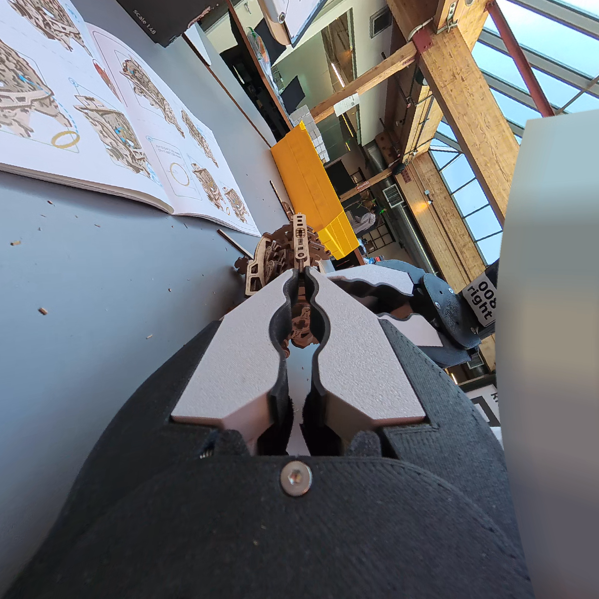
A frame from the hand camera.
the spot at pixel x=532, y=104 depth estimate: 179.6 in
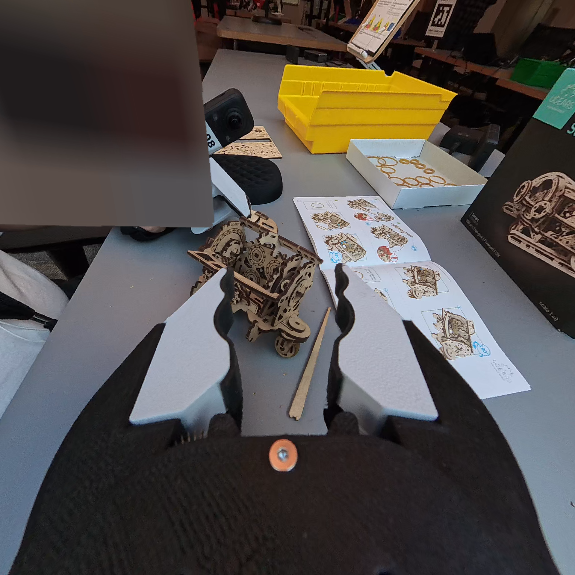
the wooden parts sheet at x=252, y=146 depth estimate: 18.6 in
